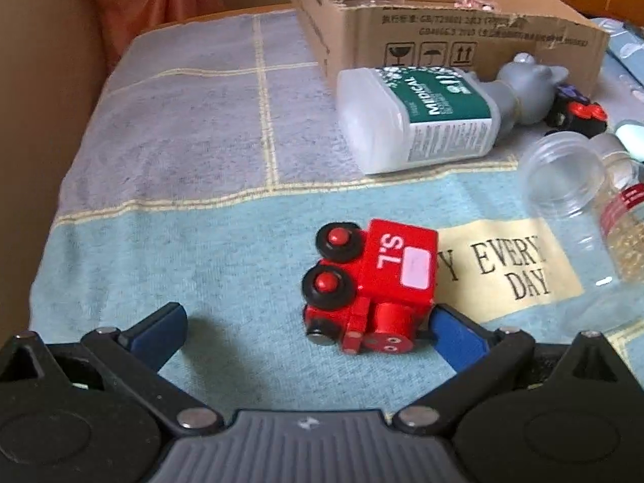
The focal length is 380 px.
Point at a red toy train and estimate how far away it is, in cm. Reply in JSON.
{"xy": [369, 292], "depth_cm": 12.6}
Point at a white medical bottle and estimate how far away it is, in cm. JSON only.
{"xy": [401, 118], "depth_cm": 18.2}
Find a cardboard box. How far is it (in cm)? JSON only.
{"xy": [426, 31], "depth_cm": 20.9}
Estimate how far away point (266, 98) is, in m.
0.268
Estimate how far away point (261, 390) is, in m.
0.135
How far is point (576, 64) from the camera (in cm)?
23.9
